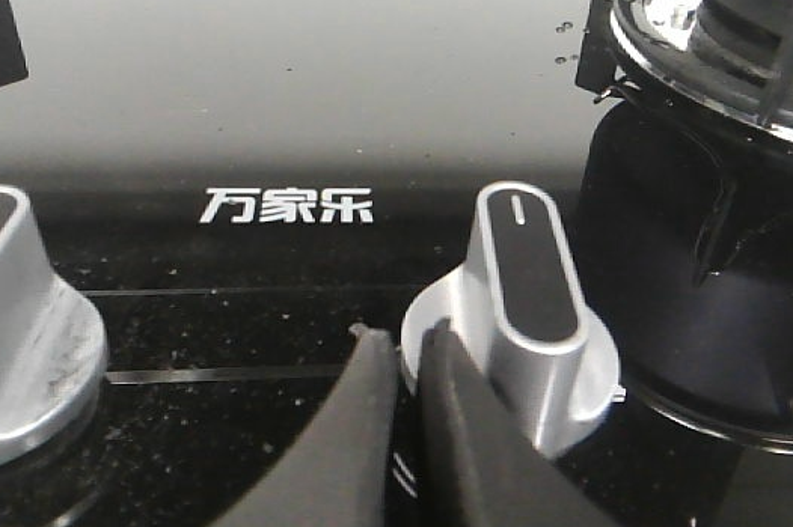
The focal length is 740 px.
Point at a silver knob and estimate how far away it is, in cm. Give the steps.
Position in the image: (15, 339)
Endpoints: (17, 190), (17, 456)
Apparent size = 456 - 190 = 266 px
Physical size ≈ 4.7 cm
Distance from the camera = focal length × physical size / apparent size = 740 × 4.7 / 266 = 13.1 cm
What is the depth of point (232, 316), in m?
0.170
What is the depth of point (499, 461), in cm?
6.9
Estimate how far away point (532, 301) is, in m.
0.128
